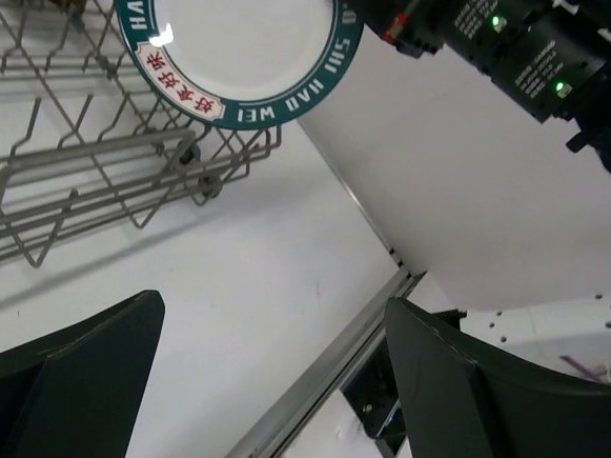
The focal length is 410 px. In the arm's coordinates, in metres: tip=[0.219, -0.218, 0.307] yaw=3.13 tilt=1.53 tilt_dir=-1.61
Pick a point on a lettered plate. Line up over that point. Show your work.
Lettered plate: at (240, 63)
Spot straight below the gripper: (67, 443)
Error right in the picture ≈ 0.002 m
Error up in the picture ≈ 0.266 m
Picture right, in the arm's axes = (cos(yaw), sin(yaw)) = (cos(3.13), sin(3.13)) = (-1.000, 0.012)
Picture up, in the arm's axes = (-sin(yaw), cos(yaw)) = (-0.012, -1.000)
Move = error right · picture right + error up · picture up = 0.002 · (-1.000, 0.012) + 0.266 · (-0.012, -1.000) = (-0.005, -0.266) m
Goal = tip + move = (0.219, -0.218) + (-0.005, -0.266) = (0.214, -0.484) m
Distance to move = √((-0.005)² + (-0.266)²) = 0.266 m
Lined up already (within 0.02 m)? 0.266 ≥ 0.02, so no
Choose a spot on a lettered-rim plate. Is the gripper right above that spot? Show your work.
Lettered-rim plate: at (219, 111)
Spot straight below the gripper: (67, 443)
Error right in the picture ≈ 0.002 m
Error up in the picture ≈ 0.231 m
Picture right, in the arm's axes = (cos(yaw), sin(yaw)) = (cos(3.13), sin(3.13)) = (-1.000, 0.012)
Picture up, in the arm's axes = (-sin(yaw), cos(yaw)) = (-0.012, -1.000)
Move = error right · picture right + error up · picture up = 0.002 · (-1.000, 0.012) + 0.231 · (-0.012, -1.000) = (-0.005, -0.231) m
Goal = tip + move = (0.219, -0.218) + (-0.005, -0.231) = (0.214, -0.449) m
Distance to move = √((-0.005)² + (-0.231)²) = 0.231 m
Lined up (within 0.02 m)? 0.231 ≥ 0.02, so no
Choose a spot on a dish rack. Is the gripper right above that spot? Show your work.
Dish rack: at (67, 146)
Spot straight below the gripper: (67, 443)
Error right in the picture ≈ -0.094 m
Error up in the picture ≈ 0.277 m
Picture right, in the arm's axes = (cos(yaw), sin(yaw)) = (cos(3.13), sin(3.13)) = (-1.000, 0.012)
Picture up, in the arm's axes = (-sin(yaw), cos(yaw)) = (-0.012, -1.000)
Move = error right · picture right + error up · picture up = -0.094 · (-1.000, 0.012) + 0.277 · (-0.012, -1.000) = (0.091, -0.278) m
Goal = tip + move = (0.219, -0.218) + (0.091, -0.278) = (0.310, -0.496) m
Distance to move = √(0.091² + (-0.278)²) = 0.293 m
Lined up (within 0.02 m)? 0.293 ≥ 0.02, so no
